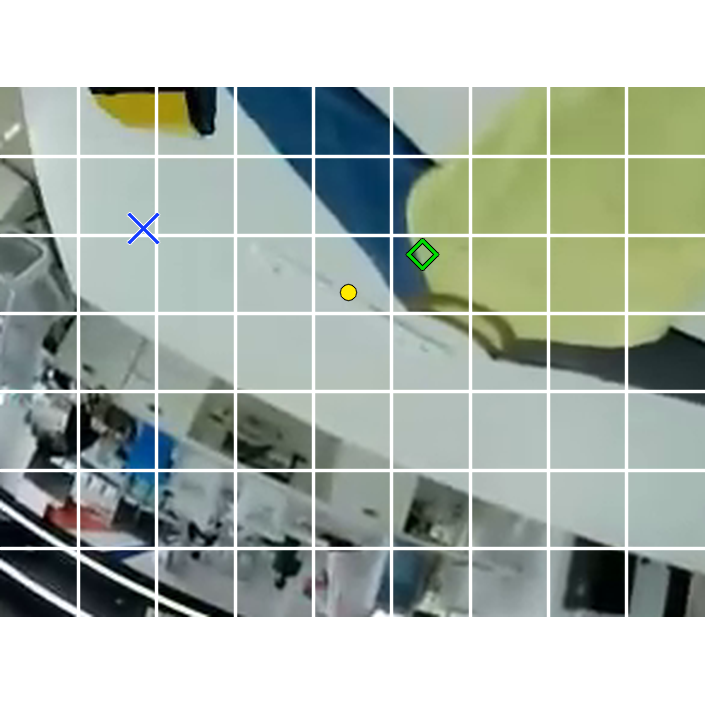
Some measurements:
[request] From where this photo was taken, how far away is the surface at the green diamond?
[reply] 0.518 m
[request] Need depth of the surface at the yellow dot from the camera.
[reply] 0.654 m
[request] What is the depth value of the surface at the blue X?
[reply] 0.721 m
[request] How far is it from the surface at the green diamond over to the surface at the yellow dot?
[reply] 0.158 m
